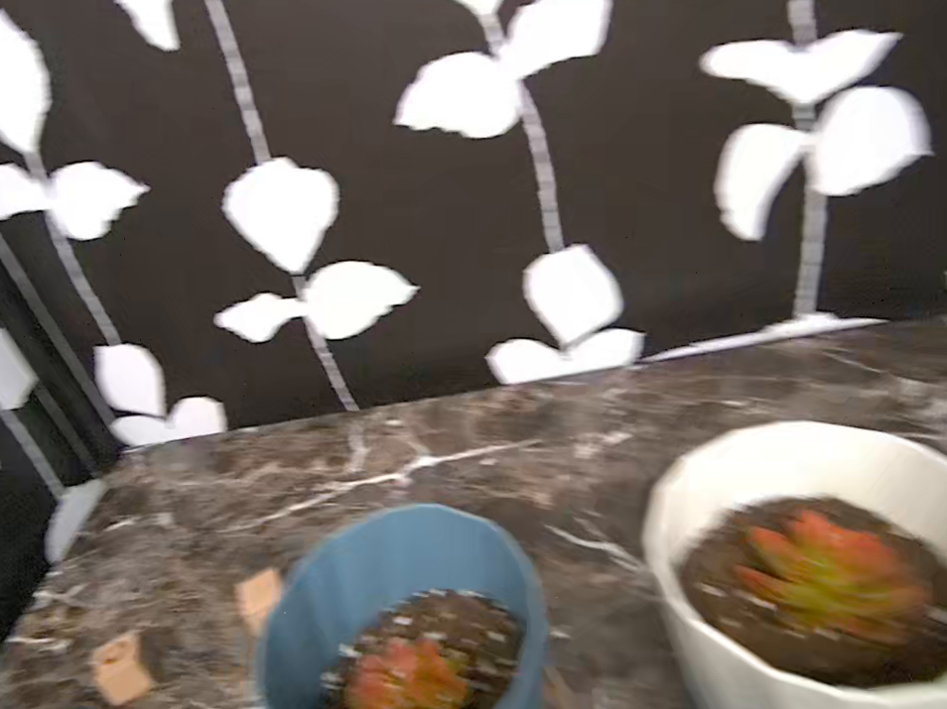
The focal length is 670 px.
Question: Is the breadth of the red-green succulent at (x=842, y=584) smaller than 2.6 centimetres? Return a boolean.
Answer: False

